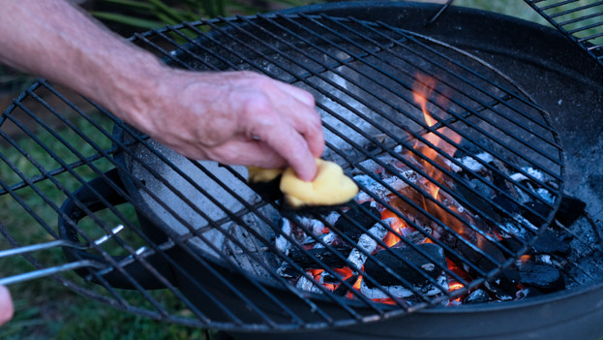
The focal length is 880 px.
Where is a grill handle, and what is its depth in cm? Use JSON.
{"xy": [95, 205], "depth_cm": 67.3}
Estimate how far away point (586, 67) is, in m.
0.810
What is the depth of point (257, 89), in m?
0.566
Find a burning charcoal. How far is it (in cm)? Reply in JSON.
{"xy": [404, 290], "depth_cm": 70.5}
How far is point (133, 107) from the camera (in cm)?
57.1
